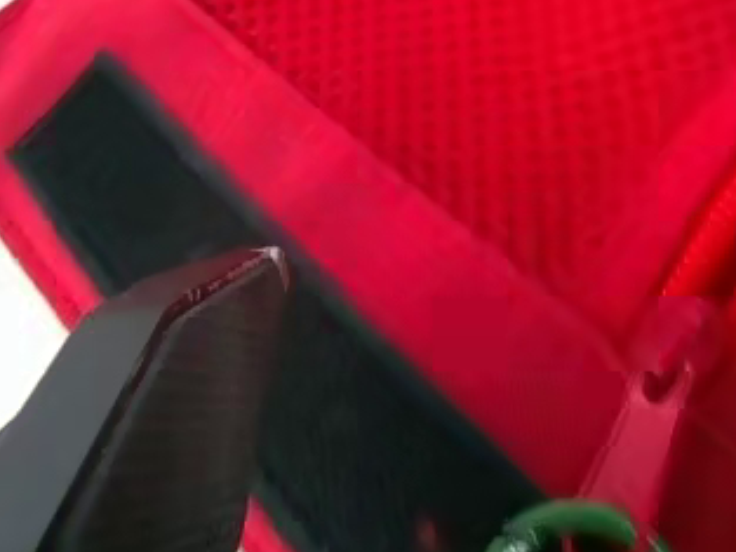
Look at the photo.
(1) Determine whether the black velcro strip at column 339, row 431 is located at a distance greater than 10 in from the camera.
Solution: Nope
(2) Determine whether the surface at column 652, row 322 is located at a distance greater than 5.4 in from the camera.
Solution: Nope
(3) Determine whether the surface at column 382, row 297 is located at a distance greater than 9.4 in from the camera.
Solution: Nope
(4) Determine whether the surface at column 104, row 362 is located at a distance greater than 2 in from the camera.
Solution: Yep
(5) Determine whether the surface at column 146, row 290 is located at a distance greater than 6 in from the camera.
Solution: Nope
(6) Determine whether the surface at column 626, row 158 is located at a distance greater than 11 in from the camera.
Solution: Nope
